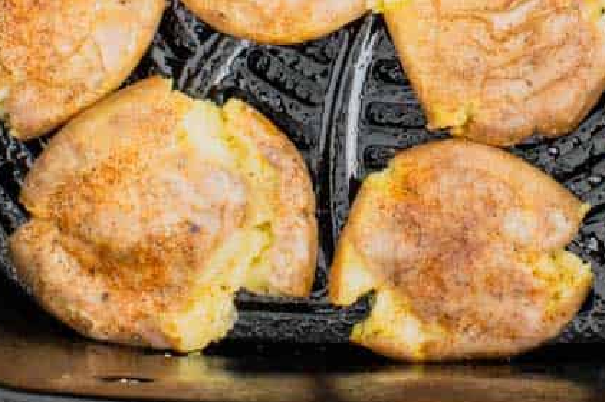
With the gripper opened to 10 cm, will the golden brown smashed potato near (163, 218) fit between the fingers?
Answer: yes
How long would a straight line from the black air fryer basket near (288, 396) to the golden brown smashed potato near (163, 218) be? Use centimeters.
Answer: 4.8
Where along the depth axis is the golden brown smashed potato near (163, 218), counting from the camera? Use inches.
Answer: 19.5
